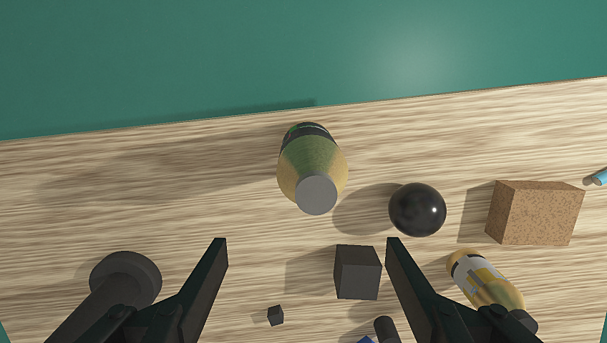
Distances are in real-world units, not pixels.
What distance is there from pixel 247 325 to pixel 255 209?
0.627 ft

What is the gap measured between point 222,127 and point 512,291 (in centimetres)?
38.5

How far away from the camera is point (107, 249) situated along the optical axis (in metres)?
0.409

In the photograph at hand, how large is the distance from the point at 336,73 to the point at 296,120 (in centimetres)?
65.7

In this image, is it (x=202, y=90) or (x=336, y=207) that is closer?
(x=336, y=207)

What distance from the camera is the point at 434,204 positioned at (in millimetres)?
335

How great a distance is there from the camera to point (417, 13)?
0.915 meters

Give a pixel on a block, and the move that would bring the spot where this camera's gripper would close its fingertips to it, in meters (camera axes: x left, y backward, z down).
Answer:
[356, 272], offset (-0.064, -0.234, 0.088)

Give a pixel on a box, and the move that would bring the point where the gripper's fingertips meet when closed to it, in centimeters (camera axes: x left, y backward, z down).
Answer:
(533, 212), offset (-28.0, -23.2, 1.4)

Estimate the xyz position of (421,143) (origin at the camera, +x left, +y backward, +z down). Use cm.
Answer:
(-14.8, -37.7, -3.5)

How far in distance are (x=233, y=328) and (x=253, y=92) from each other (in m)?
0.717

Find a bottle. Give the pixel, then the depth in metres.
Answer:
(311, 162), 0.230 metres

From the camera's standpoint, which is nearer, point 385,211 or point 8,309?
point 385,211

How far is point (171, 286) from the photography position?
1.405 ft

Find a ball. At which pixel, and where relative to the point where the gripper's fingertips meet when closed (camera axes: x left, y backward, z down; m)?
[417,209], offset (-0.126, -0.198, 0.006)

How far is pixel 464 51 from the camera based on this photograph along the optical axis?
3.118 ft

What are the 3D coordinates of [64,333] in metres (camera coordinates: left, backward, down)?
(0.237, -0.298, 0.161)

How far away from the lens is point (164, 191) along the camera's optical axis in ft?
1.269

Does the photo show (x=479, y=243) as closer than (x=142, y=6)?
Yes

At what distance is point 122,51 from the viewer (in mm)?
927

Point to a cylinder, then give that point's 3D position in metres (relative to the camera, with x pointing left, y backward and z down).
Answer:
(386, 330), at (-0.117, -0.426, 0.226)

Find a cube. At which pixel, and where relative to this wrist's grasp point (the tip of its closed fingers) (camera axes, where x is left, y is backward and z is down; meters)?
[275, 315], offset (0.040, -0.289, 0.167)

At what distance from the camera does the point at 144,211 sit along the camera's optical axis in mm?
394
